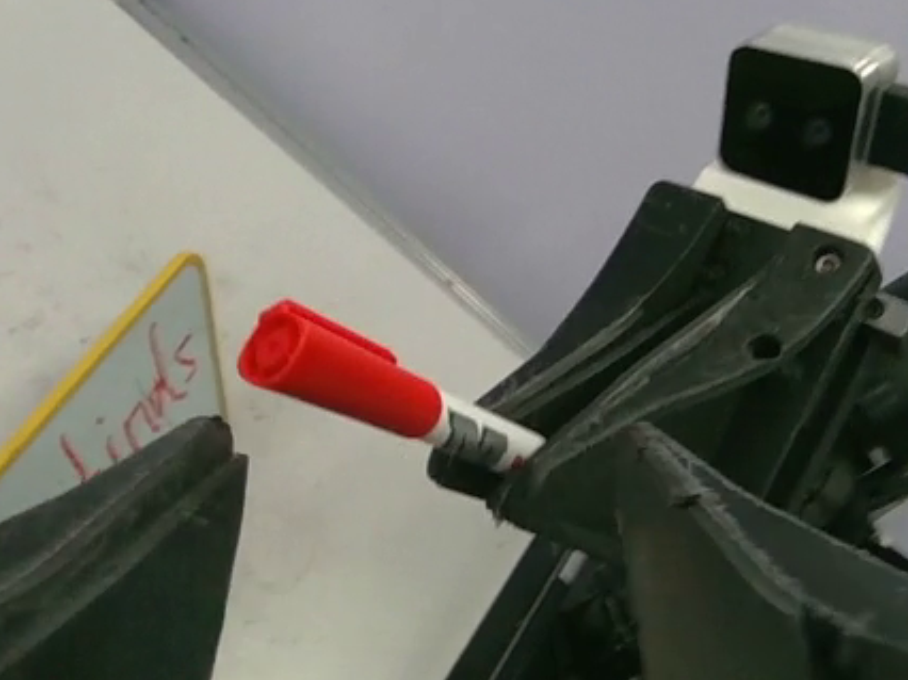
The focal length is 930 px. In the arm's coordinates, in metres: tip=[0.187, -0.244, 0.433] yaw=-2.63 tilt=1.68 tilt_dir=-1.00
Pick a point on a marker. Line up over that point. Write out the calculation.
Marker: pixel (310, 359)
Where the gripper would land: (421, 438)
Error right in the image ≈ -0.025 m
Error up in the image ≈ -0.009 m (as if seen from straight overhead; perspective puts the point's pixel above the landing spot)
Image right, in the arm's axes = (cos(yaw), sin(yaw)) = (cos(-2.63), sin(-2.63)) = (-0.872, -0.490)
Image up, in the arm's axes = (-sin(yaw), cos(yaw)) = (0.490, -0.872)
Move = error right × image right + error up × image up = -0.025 × (-0.872, -0.490) + (-0.009) × (0.490, -0.872) = (0.017, 0.020) m
Goal = tip + move = (0.187, -0.244) + (0.017, 0.020) = (0.204, -0.224) m
Distance to move = √(0.017² + 0.020²) = 0.026 m
Already lined up (within 0.02 m)? 0.026 ≥ 0.02, so no
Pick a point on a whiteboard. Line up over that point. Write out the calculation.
Whiteboard: pixel (141, 384)
Where the gripper would land: (421, 438)
Error right in the image ≈ -0.027 m
Error up in the image ≈ 0.194 m
Image right, in the arm's axes = (cos(yaw), sin(yaw)) = (cos(-2.63), sin(-2.63)) = (-0.872, -0.490)
Image up, in the arm's axes = (-sin(yaw), cos(yaw)) = (0.490, -0.872)
Move = error right × image right + error up × image up = -0.027 × (-0.872, -0.490) + 0.194 × (0.490, -0.872) = (0.119, -0.156) m
Goal = tip + move = (0.187, -0.244) + (0.119, -0.156) = (0.306, -0.400) m
Distance to move = √(0.119² + (-0.156)²) = 0.196 m
Already lined up (within 0.02 m)? 0.196 ≥ 0.02, so no
